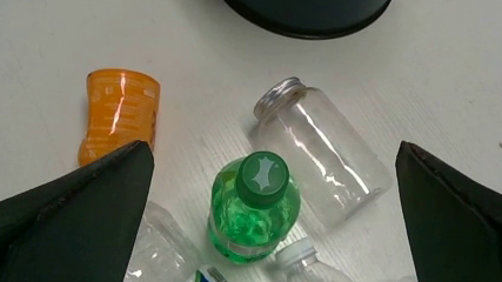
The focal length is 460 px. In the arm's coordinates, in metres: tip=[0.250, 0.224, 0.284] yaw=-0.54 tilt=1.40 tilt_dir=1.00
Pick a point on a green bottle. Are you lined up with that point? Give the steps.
Green bottle: pixel (254, 189)
Where the gripper would land, going straight down: (230, 277)
Offset right in the image ≈ 0.004 m
Offset up in the image ≈ 0.025 m
Image right, in the arm's axes = (cos(yaw), sin(yaw)) = (cos(-0.54), sin(-0.54)) = (0.858, -0.514)
Image up, in the arm's axes = (-sin(yaw), cos(yaw)) = (0.514, 0.858)
Move = offset right * image right + offset up * image up = 0.004 * (0.858, -0.514) + 0.025 * (0.514, 0.858) = (0.016, 0.019) m
Target = tip + move = (0.250, 0.224) + (0.016, 0.019) = (0.266, 0.243) m
Distance to move = sqrt(0.016^2 + 0.019^2) = 0.025 m
Lined up (within 0.02 m)? 0.025 >= 0.02, so no
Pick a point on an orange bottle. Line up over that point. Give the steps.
Orange bottle: pixel (124, 95)
Where the gripper would land, going straight down: (230, 277)
Offset right in the image ≈ -0.099 m
Offset up in the image ≈ 0.131 m
Image right, in the arm's axes = (cos(yaw), sin(yaw)) = (cos(-0.54), sin(-0.54)) = (0.858, -0.514)
Image up, in the arm's axes = (-sin(yaw), cos(yaw)) = (0.514, 0.858)
Move = offset right * image right + offset up * image up = -0.099 * (0.858, -0.514) + 0.131 * (0.514, 0.858) = (-0.018, 0.163) m
Target = tip + move = (0.250, 0.224) + (-0.018, 0.163) = (0.232, 0.387) m
Distance to move = sqrt((-0.018)^2 + 0.163^2) = 0.164 m
Lined up before the move (within 0.02 m)? 0.164 >= 0.02, so no
